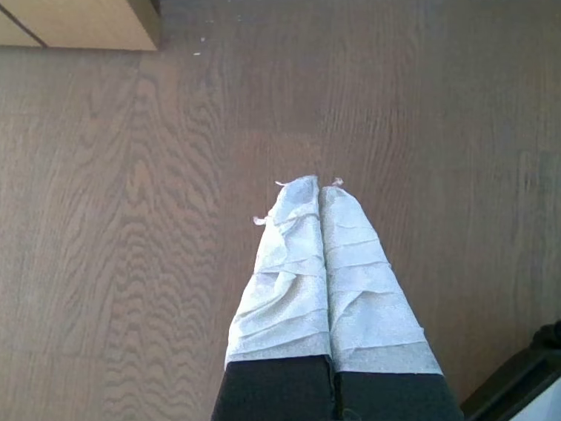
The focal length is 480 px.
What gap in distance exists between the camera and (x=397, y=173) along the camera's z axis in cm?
66.0

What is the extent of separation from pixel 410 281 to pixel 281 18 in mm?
401

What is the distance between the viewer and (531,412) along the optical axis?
38.7 centimetres

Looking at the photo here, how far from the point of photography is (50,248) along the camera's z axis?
0.643m

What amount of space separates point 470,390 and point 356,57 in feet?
1.549

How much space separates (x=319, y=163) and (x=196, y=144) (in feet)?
0.553

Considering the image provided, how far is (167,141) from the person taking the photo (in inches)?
25.92

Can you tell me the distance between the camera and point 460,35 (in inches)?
26.60

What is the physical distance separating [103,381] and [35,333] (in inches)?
4.38

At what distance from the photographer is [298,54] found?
2.205 feet

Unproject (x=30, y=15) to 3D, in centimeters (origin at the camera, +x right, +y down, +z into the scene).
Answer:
(-29.7, -23.3, 56.7)

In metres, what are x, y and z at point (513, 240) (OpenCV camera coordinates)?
(0.312, 0.040, 0.652)

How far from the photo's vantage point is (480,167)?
661 mm

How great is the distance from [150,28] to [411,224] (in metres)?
0.427

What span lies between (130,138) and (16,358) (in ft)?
1.088

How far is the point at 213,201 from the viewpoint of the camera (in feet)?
2.139

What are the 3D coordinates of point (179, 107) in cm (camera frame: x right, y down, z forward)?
(-13.9, -14.3, 66.4)

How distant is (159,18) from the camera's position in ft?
2.206
